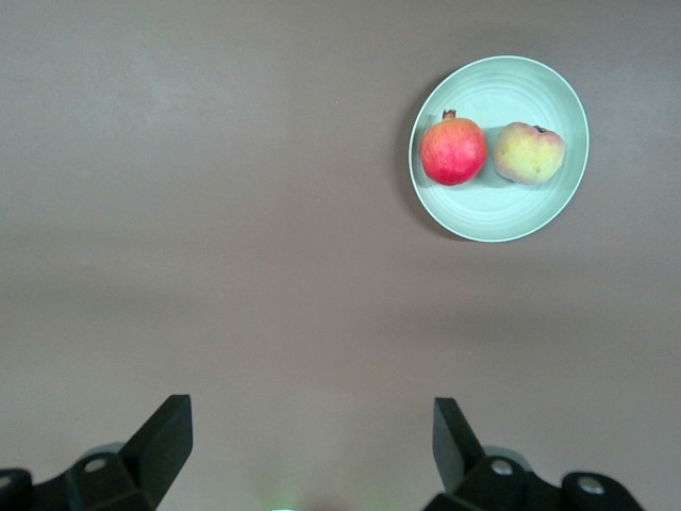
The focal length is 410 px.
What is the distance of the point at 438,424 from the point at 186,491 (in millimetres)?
666

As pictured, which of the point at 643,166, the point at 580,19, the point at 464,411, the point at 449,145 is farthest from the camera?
the point at 464,411

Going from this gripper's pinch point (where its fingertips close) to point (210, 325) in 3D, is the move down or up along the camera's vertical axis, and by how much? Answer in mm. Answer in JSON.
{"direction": "down", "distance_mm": 37}

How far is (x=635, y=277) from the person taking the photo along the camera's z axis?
570 mm

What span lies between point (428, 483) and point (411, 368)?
205 mm

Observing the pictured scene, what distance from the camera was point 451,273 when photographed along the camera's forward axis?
1.865 feet

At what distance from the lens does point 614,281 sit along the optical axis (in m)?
0.57

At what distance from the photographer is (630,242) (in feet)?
1.84

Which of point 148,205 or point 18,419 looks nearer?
point 148,205

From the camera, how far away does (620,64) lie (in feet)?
1.66

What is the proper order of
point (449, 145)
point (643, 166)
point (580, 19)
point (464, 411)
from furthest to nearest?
point (464, 411)
point (643, 166)
point (580, 19)
point (449, 145)

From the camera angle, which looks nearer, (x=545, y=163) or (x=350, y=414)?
(x=545, y=163)

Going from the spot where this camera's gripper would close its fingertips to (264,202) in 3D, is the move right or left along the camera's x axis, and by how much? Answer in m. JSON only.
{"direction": "left", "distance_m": 0.094}

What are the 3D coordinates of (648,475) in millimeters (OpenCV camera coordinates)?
(476, 340, 637)

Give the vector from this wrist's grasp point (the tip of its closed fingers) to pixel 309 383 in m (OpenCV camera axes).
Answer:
(-0.039, 0.127, 0.442)

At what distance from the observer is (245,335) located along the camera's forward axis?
58.9cm

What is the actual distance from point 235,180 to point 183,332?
0.760 ft

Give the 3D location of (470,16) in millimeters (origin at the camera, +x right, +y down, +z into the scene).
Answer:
(155, -292, 495)

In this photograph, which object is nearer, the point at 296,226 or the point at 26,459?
the point at 296,226

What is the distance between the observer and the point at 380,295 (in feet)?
1.89

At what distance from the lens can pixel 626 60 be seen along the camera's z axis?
50.6 cm

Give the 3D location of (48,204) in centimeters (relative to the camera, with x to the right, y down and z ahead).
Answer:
(-39.3, -7.0, 54.4)

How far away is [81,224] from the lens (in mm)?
550

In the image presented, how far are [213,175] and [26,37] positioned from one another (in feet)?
0.89

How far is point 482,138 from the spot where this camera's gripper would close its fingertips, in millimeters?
400

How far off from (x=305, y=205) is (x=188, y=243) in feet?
0.55

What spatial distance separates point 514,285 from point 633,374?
0.23 meters
